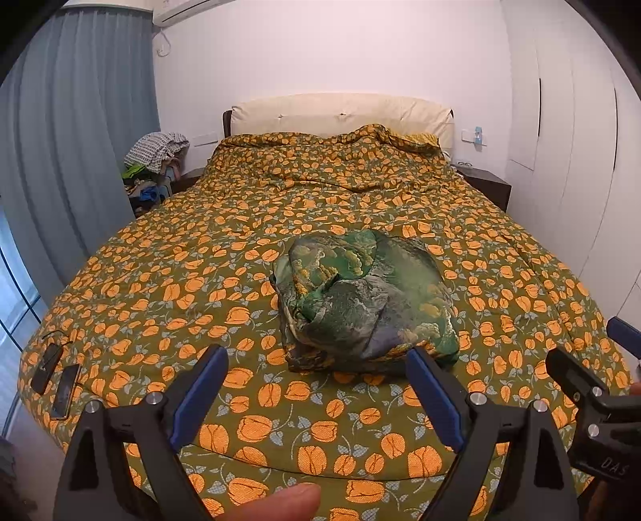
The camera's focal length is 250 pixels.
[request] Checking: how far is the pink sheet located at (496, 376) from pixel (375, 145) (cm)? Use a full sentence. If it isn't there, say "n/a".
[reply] n/a
[request] From where this photo was taken, how far away is the cream headboard located at (340, 114) (cm)? Use a full sentence. If it isn't there, say "n/a".
[reply] The camera sees the cream headboard located at (340, 114) at a depth of 138.9 centimeters.
[request] Find the bed. Give the pixel, then the depth in cm. If it isn't there, say "n/a".
[reply] (168, 276), 56.4 centimeters
